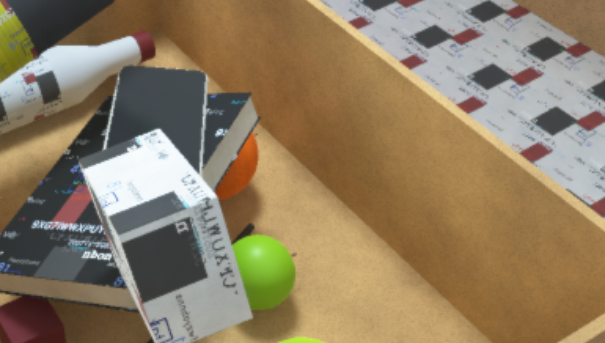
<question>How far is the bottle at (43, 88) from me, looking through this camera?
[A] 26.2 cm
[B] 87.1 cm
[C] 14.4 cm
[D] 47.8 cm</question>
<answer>[B] 87.1 cm</answer>
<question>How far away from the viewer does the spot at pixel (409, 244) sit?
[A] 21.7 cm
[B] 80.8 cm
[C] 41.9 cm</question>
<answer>[B] 80.8 cm</answer>
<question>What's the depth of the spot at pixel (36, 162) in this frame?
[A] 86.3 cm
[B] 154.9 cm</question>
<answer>[A] 86.3 cm</answer>
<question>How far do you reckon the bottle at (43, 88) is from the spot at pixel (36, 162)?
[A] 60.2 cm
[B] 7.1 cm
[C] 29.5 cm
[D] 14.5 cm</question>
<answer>[B] 7.1 cm</answer>
